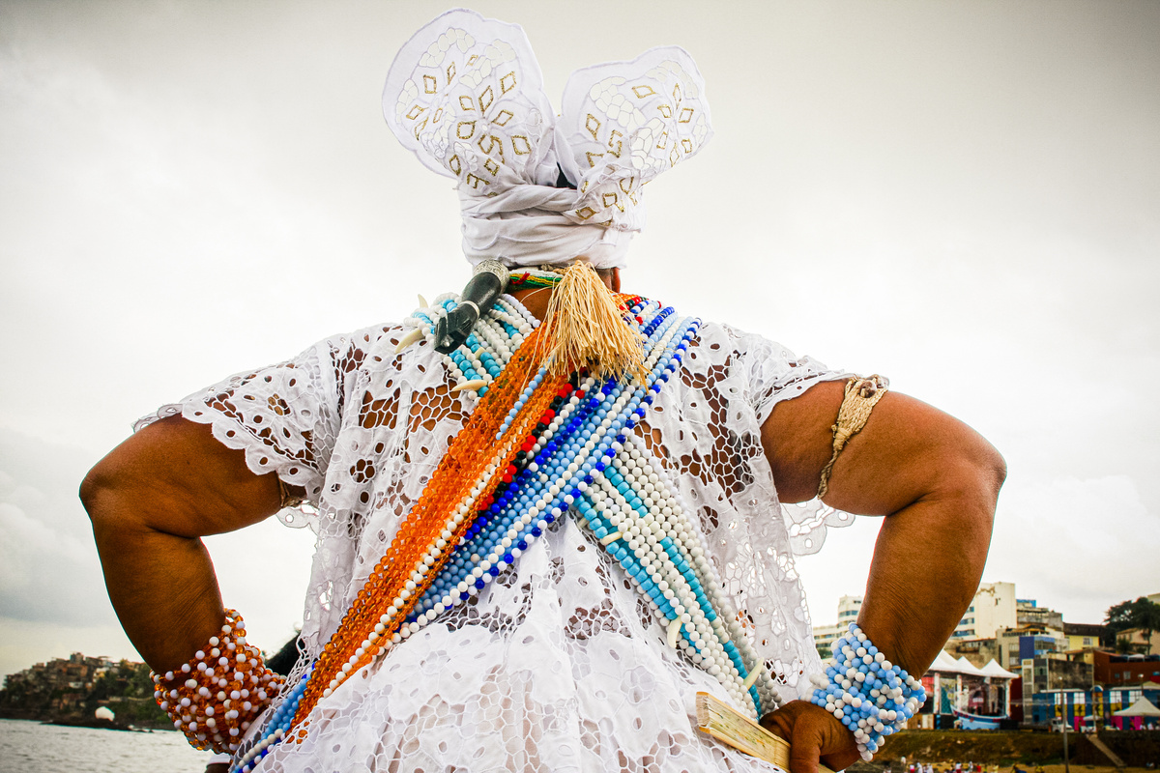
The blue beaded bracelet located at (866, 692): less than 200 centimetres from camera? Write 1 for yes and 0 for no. 1
